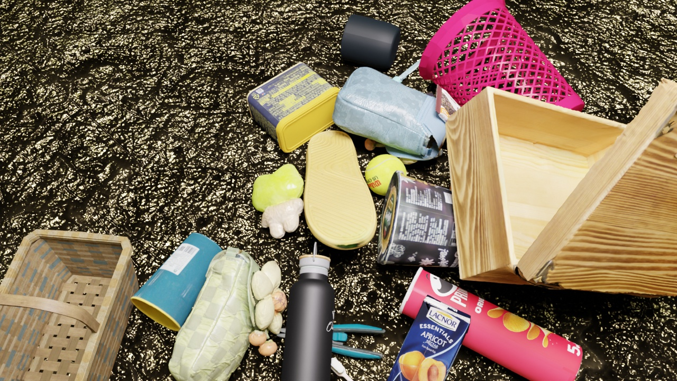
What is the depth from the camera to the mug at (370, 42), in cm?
93.2
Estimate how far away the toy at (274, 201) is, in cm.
75.1
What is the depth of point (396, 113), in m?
0.736
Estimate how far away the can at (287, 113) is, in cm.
84.4
